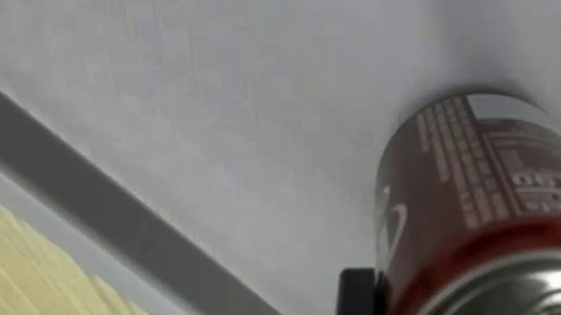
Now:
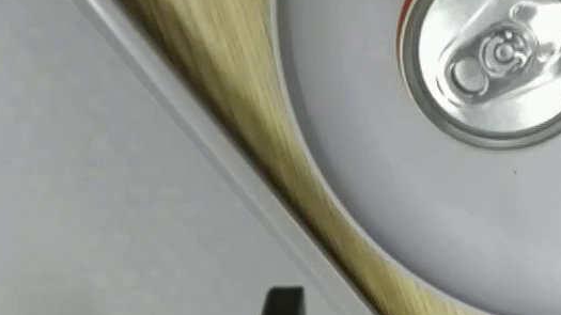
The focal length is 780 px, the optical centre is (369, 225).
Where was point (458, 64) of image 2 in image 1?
out of view
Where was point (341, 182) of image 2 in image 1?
out of view
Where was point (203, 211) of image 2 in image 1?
out of view
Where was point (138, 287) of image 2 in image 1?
out of view
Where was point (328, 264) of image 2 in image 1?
out of view
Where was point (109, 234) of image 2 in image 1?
out of view
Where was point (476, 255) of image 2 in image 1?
out of view
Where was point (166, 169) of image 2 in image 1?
out of view
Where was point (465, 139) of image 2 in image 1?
out of view
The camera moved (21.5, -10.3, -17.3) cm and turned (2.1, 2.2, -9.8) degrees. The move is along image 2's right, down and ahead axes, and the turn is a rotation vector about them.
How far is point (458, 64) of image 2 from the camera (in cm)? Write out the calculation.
Same point in image 1: out of view, so can't triangulate
Depth by eye ~ 20.3 cm
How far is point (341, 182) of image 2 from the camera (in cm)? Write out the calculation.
Same point in image 1: out of view, so can't triangulate
Depth by eye ~ 32.1 cm
